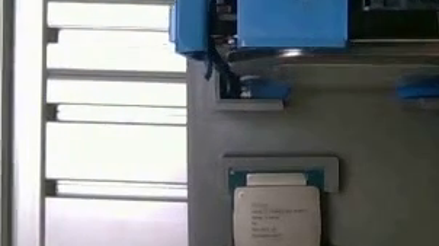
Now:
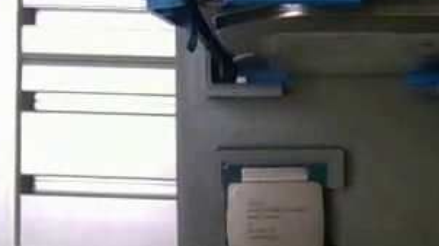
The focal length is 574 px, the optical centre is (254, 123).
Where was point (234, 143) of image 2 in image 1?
[240, 151]
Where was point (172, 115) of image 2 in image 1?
[183, 125]
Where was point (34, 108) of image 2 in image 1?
[57, 118]
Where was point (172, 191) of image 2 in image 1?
[183, 194]
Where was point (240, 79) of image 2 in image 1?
[245, 93]
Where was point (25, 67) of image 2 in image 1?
[49, 81]
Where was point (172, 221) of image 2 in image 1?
[183, 222]
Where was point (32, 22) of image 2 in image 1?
[55, 40]
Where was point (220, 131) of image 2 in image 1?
[227, 141]
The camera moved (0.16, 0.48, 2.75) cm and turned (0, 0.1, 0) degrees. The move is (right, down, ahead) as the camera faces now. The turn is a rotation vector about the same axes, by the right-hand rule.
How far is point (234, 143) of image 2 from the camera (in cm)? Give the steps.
Same point in image 1: (240, 151)
Lens distortion: small
With the camera's turn undone = (240, 151) rotated by (0, -0.1, 0) degrees = (239, 151)
Shift in y = 151 − 143 = 8 px, too small to triangulate
Depth ≈ 26.2 cm
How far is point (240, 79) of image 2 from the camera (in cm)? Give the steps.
Same point in image 1: (245, 93)
Lens distortion: small
With the camera's turn undone = (245, 93) rotated by (0, -0.1, 0) degrees = (244, 93)
Shift in y = 93 − 79 = 14 px
Pixels from centre = 93 − 123 = -30 px
Depth = (focal length × move down − pixels from centre × move ahead) ÷ shift = (574 × 0.48 − (-30) × 2.75) ÷ 14 = (275.52 − (-82.5)) ÷ 14 = 358.02 ÷ 14 = 25.6 cm
